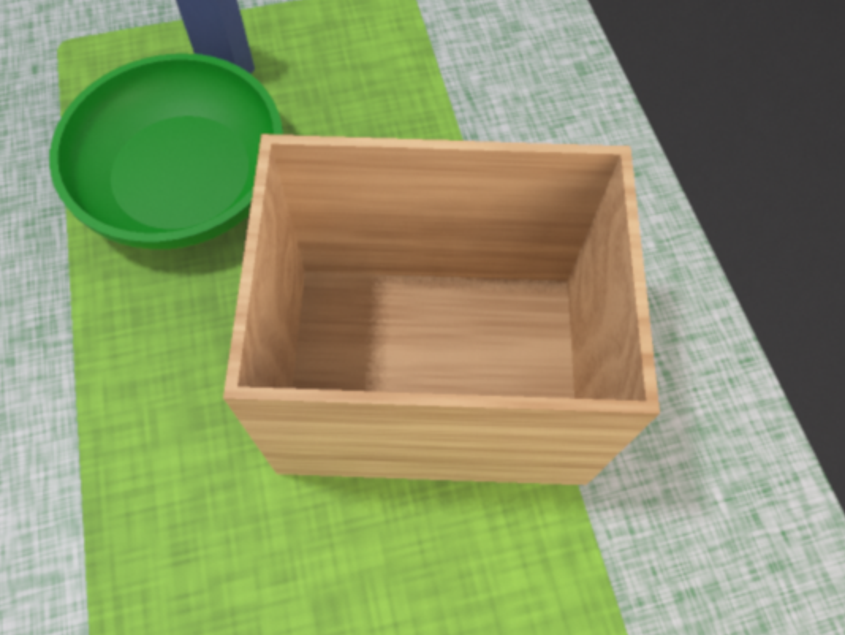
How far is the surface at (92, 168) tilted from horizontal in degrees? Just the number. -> 38
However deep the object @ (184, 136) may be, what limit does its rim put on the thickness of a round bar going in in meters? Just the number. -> 0.111
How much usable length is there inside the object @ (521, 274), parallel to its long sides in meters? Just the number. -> 0.136
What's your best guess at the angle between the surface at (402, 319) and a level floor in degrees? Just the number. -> 0
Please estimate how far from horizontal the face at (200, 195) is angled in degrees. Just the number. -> 0
